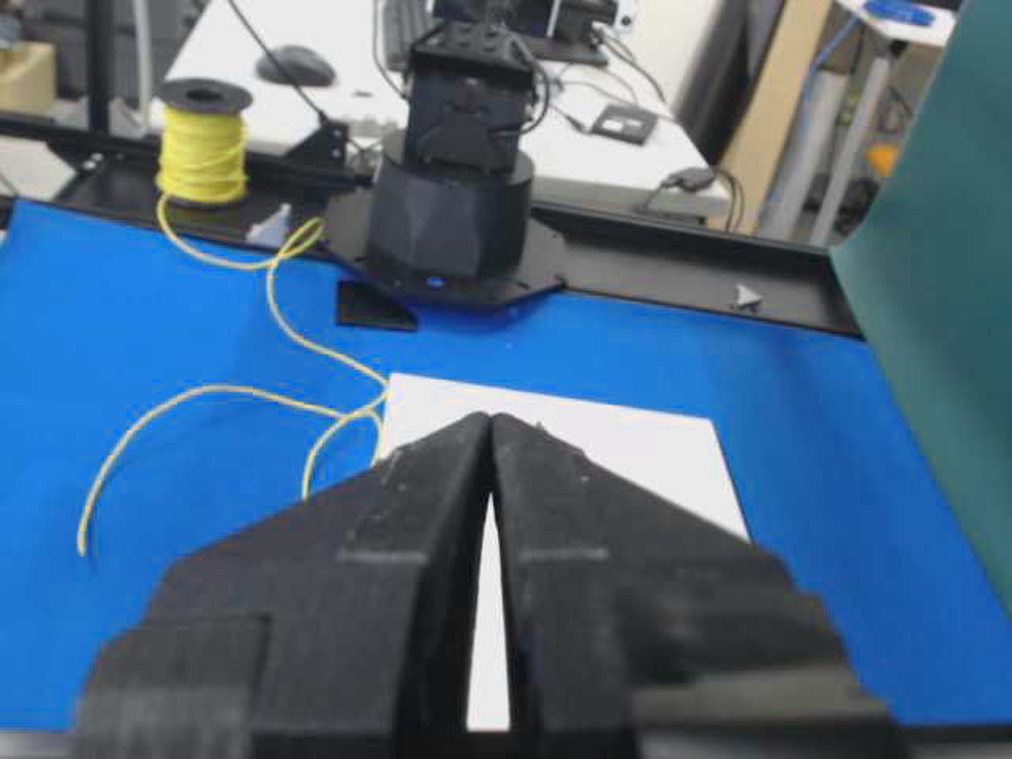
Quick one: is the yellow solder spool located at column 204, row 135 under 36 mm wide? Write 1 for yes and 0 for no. 0
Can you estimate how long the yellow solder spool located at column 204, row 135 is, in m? 0.098
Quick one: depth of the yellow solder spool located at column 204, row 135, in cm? 79.9
